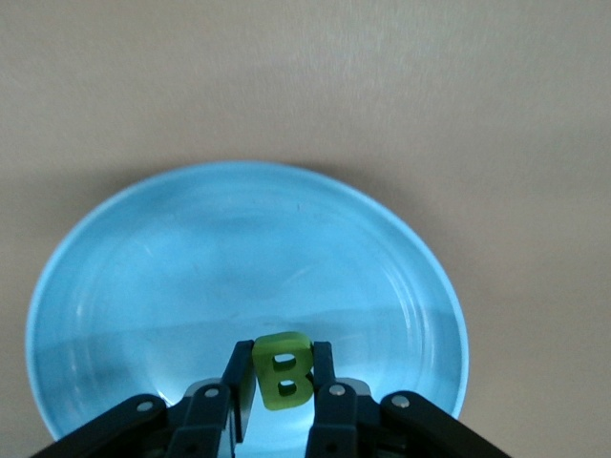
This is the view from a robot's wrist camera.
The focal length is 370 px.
Comparing how far the surface at x=206, y=174 and the surface at x=549, y=232 are from the camera, the nearer is the surface at x=206, y=174.
The distance from the surface at x=549, y=232 to the surface at x=133, y=30 is 207 millimetres.
The surface at x=158, y=182 and the surface at x=431, y=49 are 125 millimetres apart.
The surface at x=431, y=49 has a depth from the camera of 154 millimetres.
The image puts the surface at x=67, y=111 at a depth of 158 millimetres.
